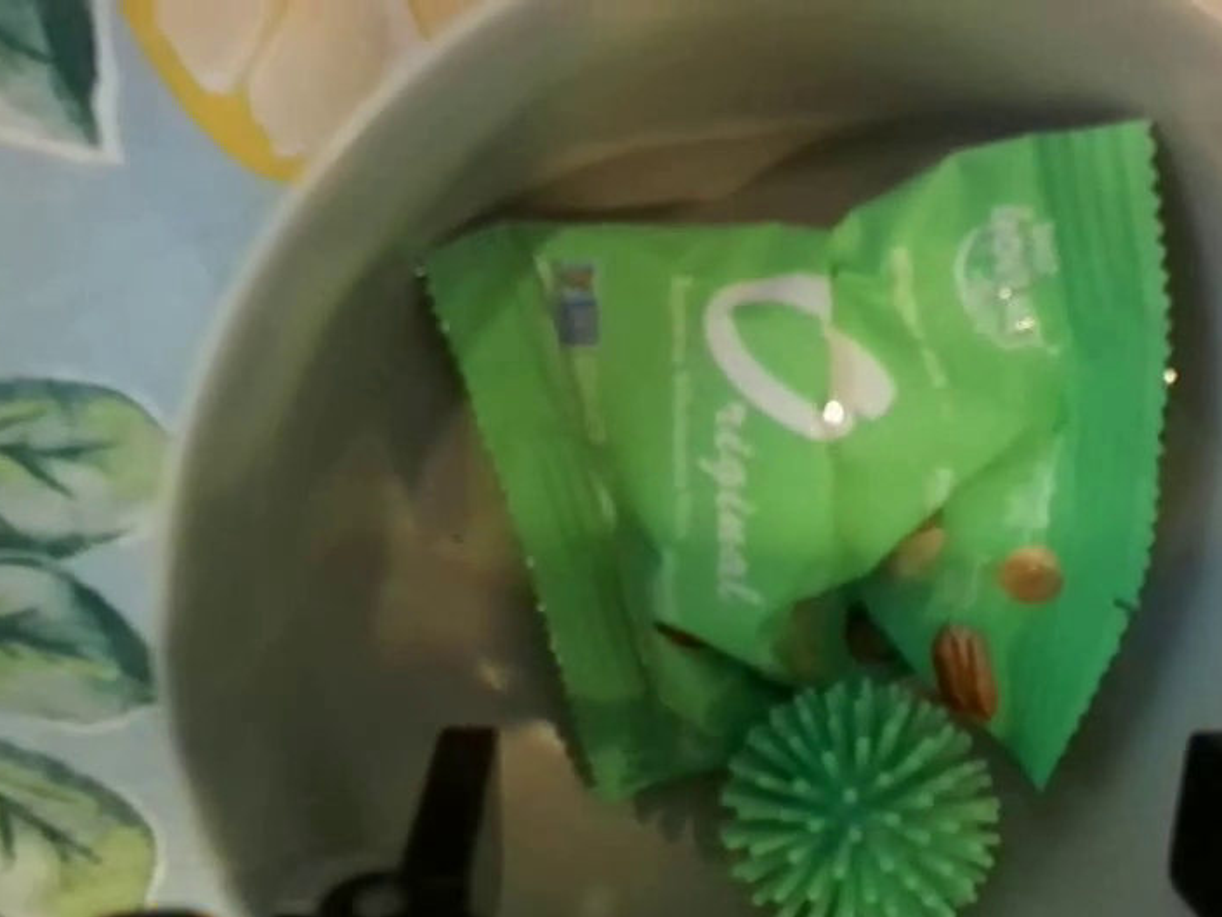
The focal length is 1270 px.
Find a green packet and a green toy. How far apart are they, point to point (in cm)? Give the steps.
Green packet: at (811, 454), depth ≈ 15.9 cm
Green toy: at (861, 817), depth ≈ 17.1 cm
Gap in the image plane ≈ 4.8 cm
Depth gap = 17.1 - 15.9 = 1.2 cm
Total distance = √(gap in the image plane² + depth gap²) = √(4.8² + 1.2²) = 4.9 cm
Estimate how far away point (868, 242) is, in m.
0.157
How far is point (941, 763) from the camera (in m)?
0.174
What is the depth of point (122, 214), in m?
0.172
